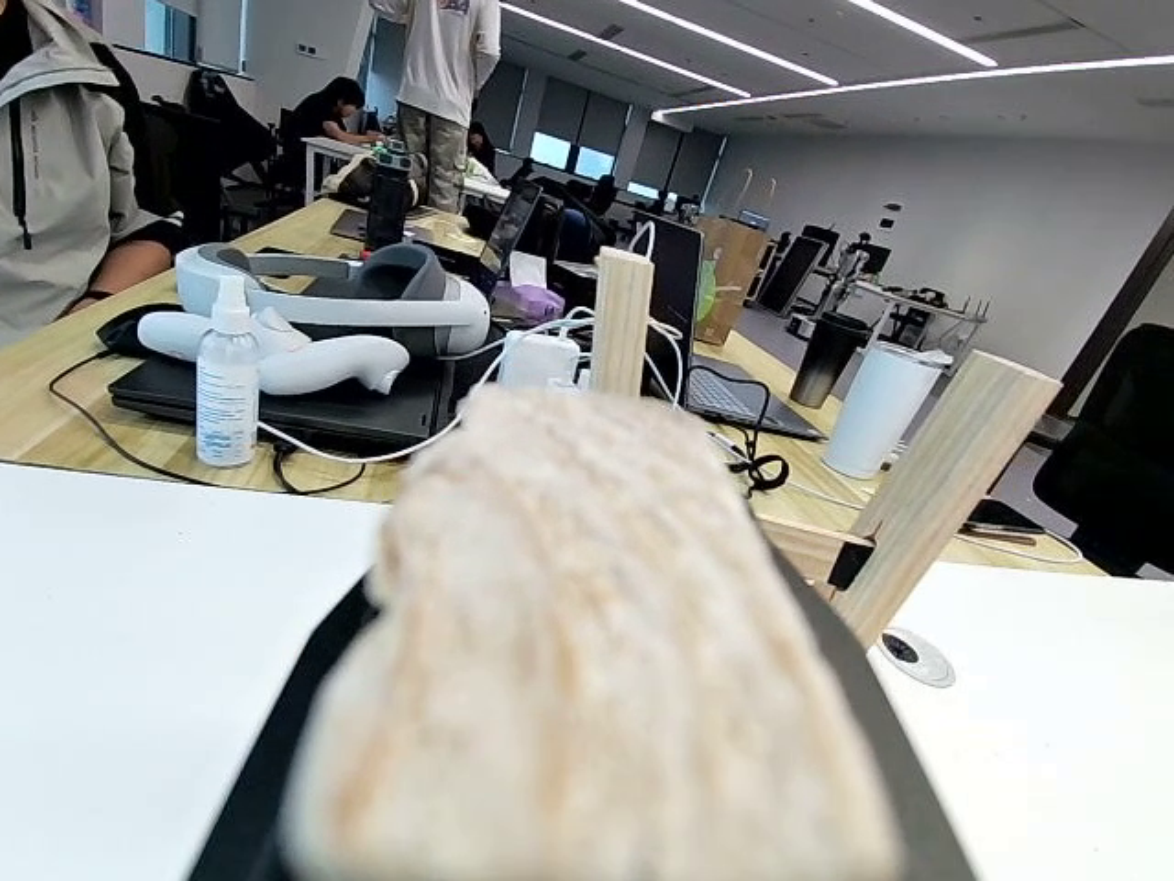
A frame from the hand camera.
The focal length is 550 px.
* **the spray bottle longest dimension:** 132 mm
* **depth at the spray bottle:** 382 mm
